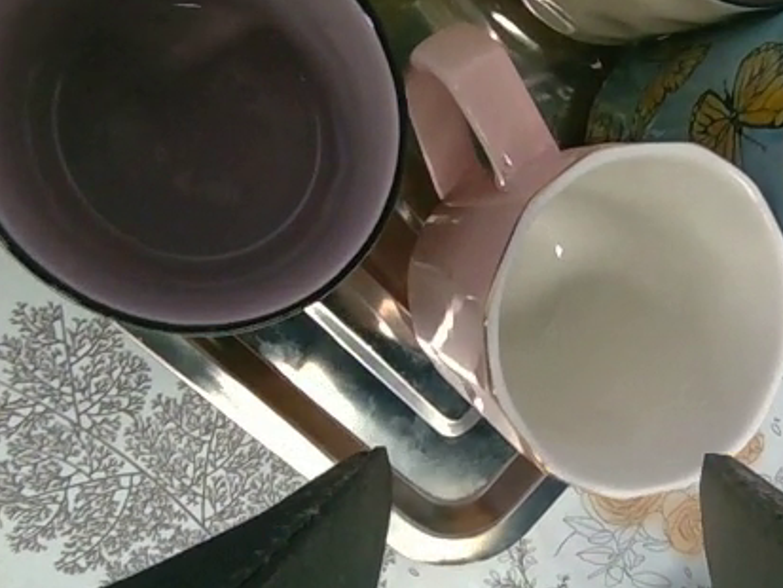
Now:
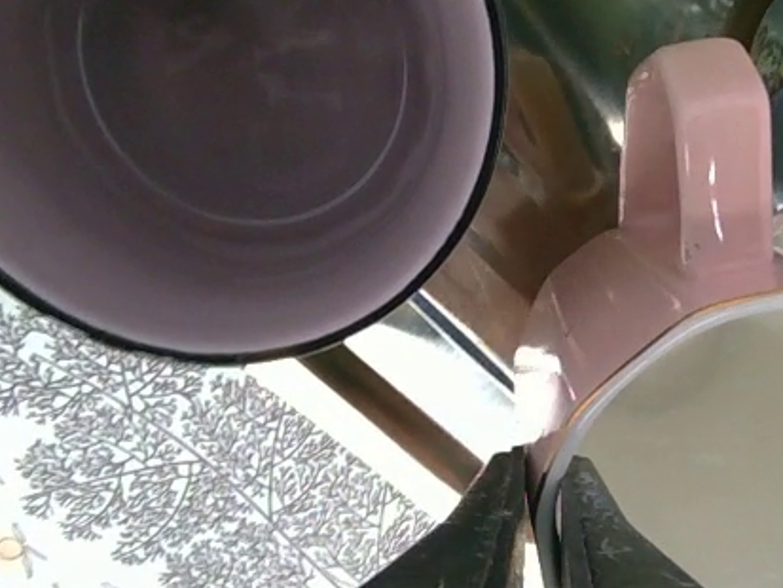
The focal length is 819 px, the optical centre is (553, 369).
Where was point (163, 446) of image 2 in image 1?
[108, 460]
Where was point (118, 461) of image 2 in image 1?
[65, 475]
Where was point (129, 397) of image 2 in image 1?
[78, 415]
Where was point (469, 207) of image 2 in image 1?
[383, 214]
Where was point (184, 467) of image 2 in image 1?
[126, 479]
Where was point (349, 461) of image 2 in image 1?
[274, 469]
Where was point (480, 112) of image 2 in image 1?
[389, 147]
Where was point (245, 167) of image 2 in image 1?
[188, 213]
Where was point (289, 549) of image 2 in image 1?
hidden
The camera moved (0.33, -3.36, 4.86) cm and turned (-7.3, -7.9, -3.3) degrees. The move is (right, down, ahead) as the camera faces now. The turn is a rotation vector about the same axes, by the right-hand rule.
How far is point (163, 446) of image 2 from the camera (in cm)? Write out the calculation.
In image 1: (108, 460)
Lens distortion: small
Without the rotation = (108, 460) rotated by (7.3, 7.9, 3.3) degrees = (245, 332)
Shift in y = 332 - 446 = -114 px
Pixels from centre = 332 - 369 = -37 px
Depth = (focal length × move down - pixels from centre × move ahead) / shift = (819 × (-3.36) - (-37) × 4.86) / (-114) = (-2751.84 - (-179.82)) / (-114) = -2572.02 / (-114) = 22.6 cm
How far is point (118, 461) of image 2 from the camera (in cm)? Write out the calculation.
In image 1: (65, 475)
Lens distortion: small
Without the rotation = (65, 475) rotated by (7.3, 7.9, 3.3) degrees = (208, 343)
Shift in y = 343 - 461 = -118 px
Pixels from centre = 343 - 369 = -26 px
Depth = (focal length × move down - pixels from centre × move ahead) / shift = (819 × (-3.36) - (-26) × 4.86) / (-118) = (-2751.84 - (-126.36)) / (-118) = -2625.48 / (-118) = 22.2 cm
